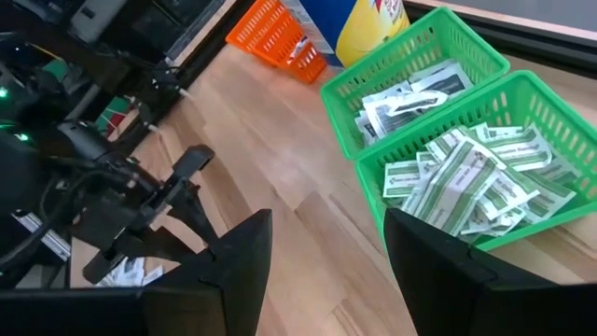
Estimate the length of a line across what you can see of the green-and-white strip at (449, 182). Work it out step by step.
Actual span ≈ 3.5 cm
Edge pixels: (435, 172), (476, 201)
Span in pixels = √((476 − 435)² + (201 − 172)²) = 50 px
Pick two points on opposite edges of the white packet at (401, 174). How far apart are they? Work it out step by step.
Actual span ≈ 3.2 cm
Edge pixels: (401, 161), (401, 197)
Span in pixels = 197 − 161 = 36 px
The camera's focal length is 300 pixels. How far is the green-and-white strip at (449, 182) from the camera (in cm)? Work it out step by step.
Distance from the camera = focal length × actual span ÷ span in pixels = 300 × 3.5 ÷ 50 = 21.0 cm
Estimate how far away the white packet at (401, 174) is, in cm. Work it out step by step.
Distance from the camera = focal length × actual span ÷ span in pixels = 300 × 3.2 ÷ 36 = 26.7 cm
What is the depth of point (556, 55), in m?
0.26
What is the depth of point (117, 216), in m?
0.27
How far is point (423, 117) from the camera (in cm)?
25.7
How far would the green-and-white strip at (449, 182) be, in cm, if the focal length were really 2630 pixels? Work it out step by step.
Distance from the camera = focal length × actual span ÷ span in pixels = 2630 × 3.5 ÷ 50 = 184.1 cm
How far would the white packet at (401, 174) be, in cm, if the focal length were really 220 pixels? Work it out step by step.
Distance from the camera = focal length × actual span ÷ span in pixels = 220 × 3.2 ÷ 36 = 19.6 cm
